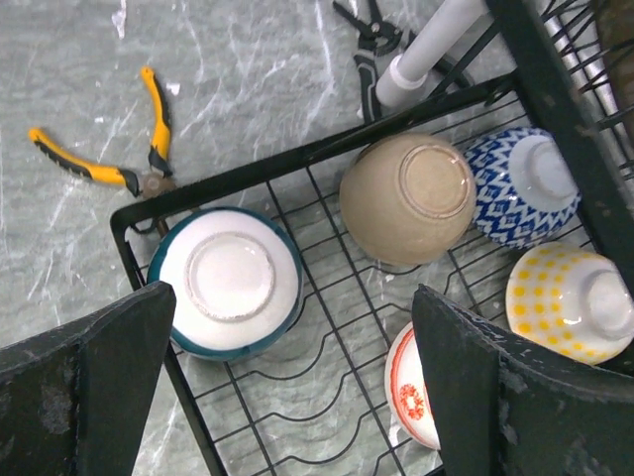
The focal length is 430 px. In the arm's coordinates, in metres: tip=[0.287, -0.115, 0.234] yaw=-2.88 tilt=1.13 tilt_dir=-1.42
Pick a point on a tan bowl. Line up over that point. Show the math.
Tan bowl: at (407, 187)
Spot straight below the gripper: (252, 313)
Error right in the image ≈ 0.111 m
Error up in the image ≈ 0.094 m
Image right, in the arm's axes = (cos(yaw), sin(yaw)) = (cos(-2.88), sin(-2.88)) = (-0.966, -0.259)
Image up, in the arm's axes = (-sin(yaw), cos(yaw)) = (0.259, -0.966)
Move = error right · image right + error up · image up = 0.111 · (-0.966, -0.259) + 0.094 · (0.259, -0.966) = (-0.083, -0.120) m
Target = tip + move = (0.287, -0.115) + (-0.083, -0.120) = (0.204, -0.235) m
Length of the move = √((-0.083)² + (-0.120)²) = 0.146 m
Lined up before moving (within 0.02 m)? 0.146 ≥ 0.02, so no
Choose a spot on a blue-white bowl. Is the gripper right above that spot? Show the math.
Blue-white bowl: at (527, 192)
Spot straight below the gripper: (252, 313)
Error right in the image ≈ 0.226 m
Error up in the image ≈ 0.105 m
Image right, in the arm's axes = (cos(yaw), sin(yaw)) = (cos(-2.88), sin(-2.88)) = (-0.966, -0.259)
Image up, in the arm's axes = (-sin(yaw), cos(yaw)) = (0.259, -0.966)
Move = error right · image right + error up · image up = 0.226 · (-0.966, -0.259) + 0.105 · (0.259, -0.966) = (-0.191, -0.160) m
Target = tip + move = (0.287, -0.115) + (-0.191, -0.160) = (0.096, -0.275) m
Length of the move = √((-0.191)² + (-0.160)²) = 0.249 m
Lined up (within 0.02 m)? 0.249 ≥ 0.02, so no
